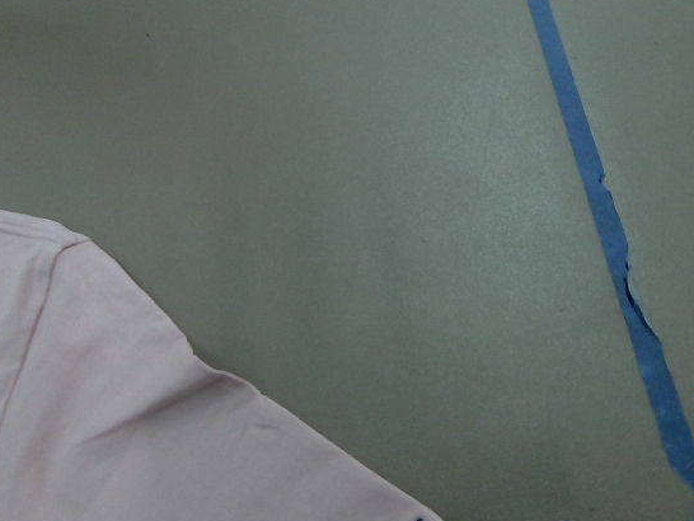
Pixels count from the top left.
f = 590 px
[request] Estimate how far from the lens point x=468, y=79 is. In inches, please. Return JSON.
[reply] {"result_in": 11.1}
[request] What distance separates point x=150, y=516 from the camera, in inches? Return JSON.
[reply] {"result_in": 8.9}
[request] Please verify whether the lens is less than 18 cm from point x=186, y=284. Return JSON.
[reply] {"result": false}
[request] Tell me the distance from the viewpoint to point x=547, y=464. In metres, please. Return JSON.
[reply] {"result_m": 0.204}
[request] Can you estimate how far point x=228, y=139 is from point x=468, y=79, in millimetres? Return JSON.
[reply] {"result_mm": 122}
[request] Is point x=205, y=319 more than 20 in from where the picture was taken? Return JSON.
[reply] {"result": false}
